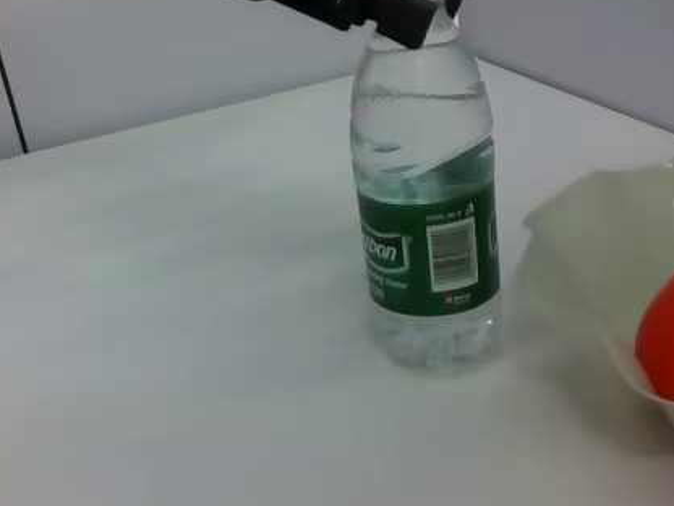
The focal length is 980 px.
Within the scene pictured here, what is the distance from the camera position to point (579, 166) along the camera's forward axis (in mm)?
644

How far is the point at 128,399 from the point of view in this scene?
17.96 inches

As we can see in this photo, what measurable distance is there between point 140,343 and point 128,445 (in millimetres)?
88

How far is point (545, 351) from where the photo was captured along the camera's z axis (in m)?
0.455

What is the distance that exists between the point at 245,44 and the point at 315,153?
177 mm

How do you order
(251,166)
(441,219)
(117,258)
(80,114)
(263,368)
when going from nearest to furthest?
(441,219) → (263,368) → (117,258) → (251,166) → (80,114)

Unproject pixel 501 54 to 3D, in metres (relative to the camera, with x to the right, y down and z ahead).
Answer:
(0.142, -0.172, 0.858)

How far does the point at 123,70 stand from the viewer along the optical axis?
2.692 ft

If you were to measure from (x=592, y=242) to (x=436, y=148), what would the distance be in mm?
106

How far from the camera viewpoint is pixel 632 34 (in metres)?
0.686

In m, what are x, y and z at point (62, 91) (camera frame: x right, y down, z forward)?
(-0.230, -0.135, 0.809)

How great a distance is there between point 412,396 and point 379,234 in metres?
0.074

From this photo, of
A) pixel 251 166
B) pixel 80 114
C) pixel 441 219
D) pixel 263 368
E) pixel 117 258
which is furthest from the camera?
pixel 80 114

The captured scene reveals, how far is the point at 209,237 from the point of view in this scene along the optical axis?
24.03 inches

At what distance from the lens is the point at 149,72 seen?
830 mm

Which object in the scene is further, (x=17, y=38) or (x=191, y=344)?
(x=17, y=38)

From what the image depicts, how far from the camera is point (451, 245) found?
16.12 inches

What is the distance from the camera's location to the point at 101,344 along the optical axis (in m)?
0.505

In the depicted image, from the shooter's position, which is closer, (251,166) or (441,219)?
(441,219)

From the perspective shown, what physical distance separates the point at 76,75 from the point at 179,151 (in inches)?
4.87

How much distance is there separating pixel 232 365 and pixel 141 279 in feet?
0.399

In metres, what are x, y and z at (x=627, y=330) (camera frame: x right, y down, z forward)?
(0.127, 0.034, 0.442)
